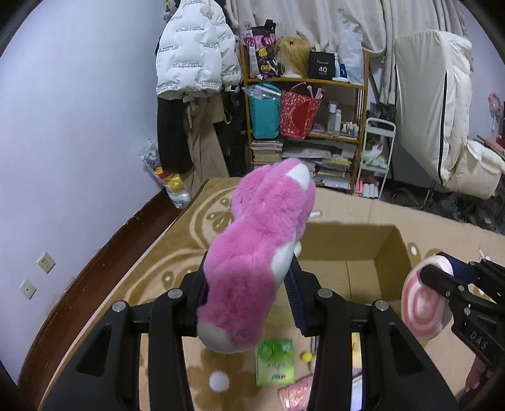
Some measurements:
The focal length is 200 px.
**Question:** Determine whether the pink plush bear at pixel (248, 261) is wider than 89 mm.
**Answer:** no

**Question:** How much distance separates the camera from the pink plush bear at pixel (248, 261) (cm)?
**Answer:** approximately 8 cm

